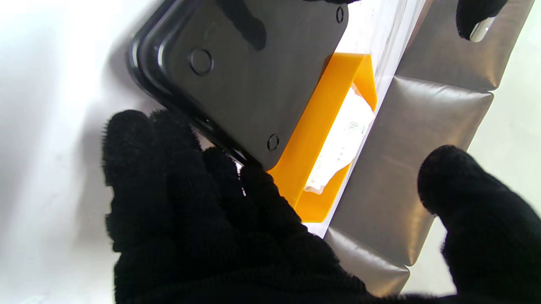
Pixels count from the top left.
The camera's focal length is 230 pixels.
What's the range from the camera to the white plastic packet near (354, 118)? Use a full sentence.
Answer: The range from the camera to the white plastic packet near (354, 118) is 10 inches.
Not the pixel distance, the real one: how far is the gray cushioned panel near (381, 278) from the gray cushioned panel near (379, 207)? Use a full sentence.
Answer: The direct distance between the gray cushioned panel near (381, 278) and the gray cushioned panel near (379, 207) works out to 6 inches.
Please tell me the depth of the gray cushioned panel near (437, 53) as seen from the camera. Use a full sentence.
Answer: Seen from the camera, the gray cushioned panel near (437, 53) lies at a depth of 20 inches.
